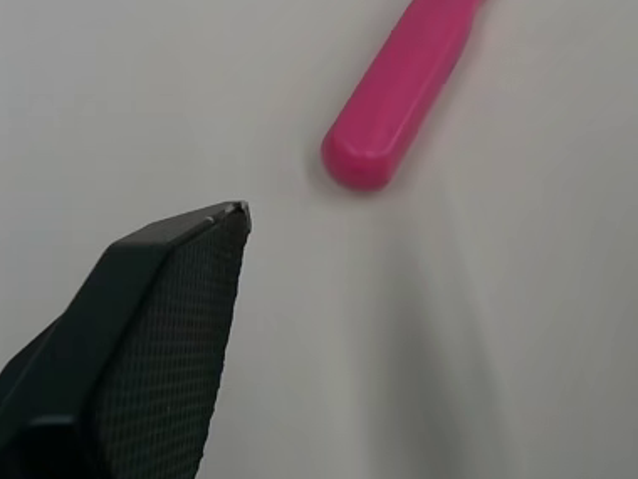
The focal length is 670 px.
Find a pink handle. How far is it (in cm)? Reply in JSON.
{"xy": [371, 135], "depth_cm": 17.5}
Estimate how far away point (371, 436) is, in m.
0.157
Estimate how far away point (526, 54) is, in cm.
20.3
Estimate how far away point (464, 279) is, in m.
0.174
